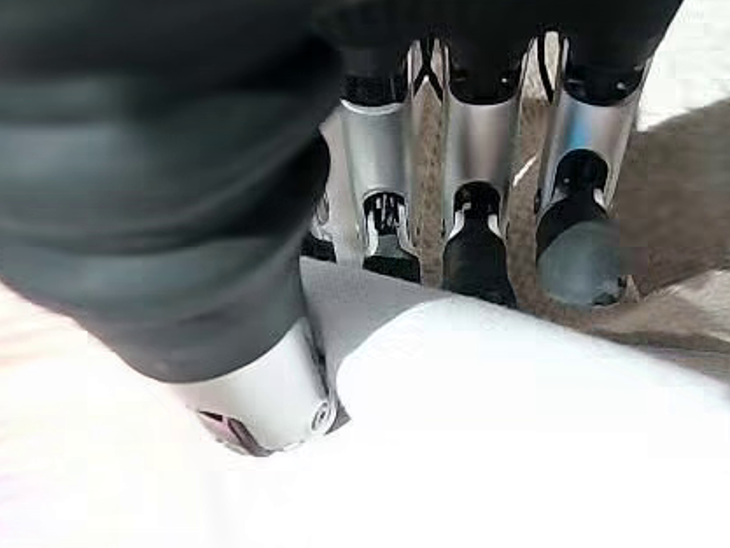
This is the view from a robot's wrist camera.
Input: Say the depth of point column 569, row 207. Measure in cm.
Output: 12.5 centimetres.
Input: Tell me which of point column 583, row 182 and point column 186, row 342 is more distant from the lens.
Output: Point column 583, row 182 is further away.
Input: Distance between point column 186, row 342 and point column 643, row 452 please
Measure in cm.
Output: roughly 6.2 centimetres
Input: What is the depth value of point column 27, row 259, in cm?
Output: 6.3 centimetres from the camera.
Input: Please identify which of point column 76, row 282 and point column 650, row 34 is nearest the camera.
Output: It looks like point column 76, row 282 is nearer.
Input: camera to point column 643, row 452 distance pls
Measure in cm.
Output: 6.8 centimetres or so.
